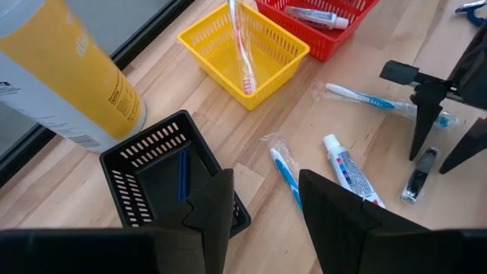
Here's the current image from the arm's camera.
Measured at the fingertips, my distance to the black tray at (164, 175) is 23.7 cm.
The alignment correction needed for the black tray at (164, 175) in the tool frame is 11.4 cm to the left and 9.6 cm down.
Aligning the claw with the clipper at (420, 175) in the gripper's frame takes 19.2 cm to the right and 8.1 cm down.
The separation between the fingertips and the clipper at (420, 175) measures 26.1 cm.
